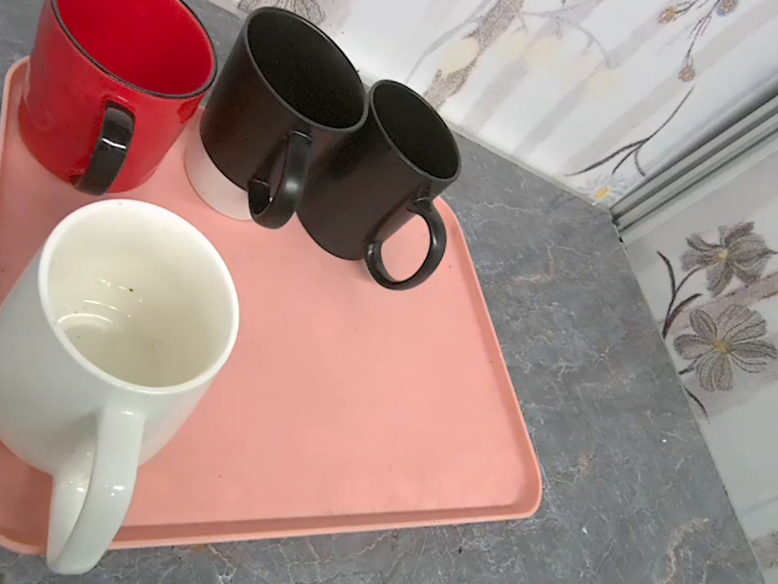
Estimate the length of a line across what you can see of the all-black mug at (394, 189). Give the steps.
Real size ≈ 11.5 cm
Edge pixels: (344, 257), (444, 123)
Size in the image = √((444 − 344)² + (257 − 123)²) = 167 px
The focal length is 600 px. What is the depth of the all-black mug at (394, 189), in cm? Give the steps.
Depth = focal length × real size / size in the image = 600 × 11.5 / 167 = 41.3 cm
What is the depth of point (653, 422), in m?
0.613
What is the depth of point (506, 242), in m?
0.613
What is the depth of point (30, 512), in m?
0.252
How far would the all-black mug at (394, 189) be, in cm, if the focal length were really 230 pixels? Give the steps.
Depth = focal length × real size / size in the image = 230 × 11.5 / 167 = 15.8 cm
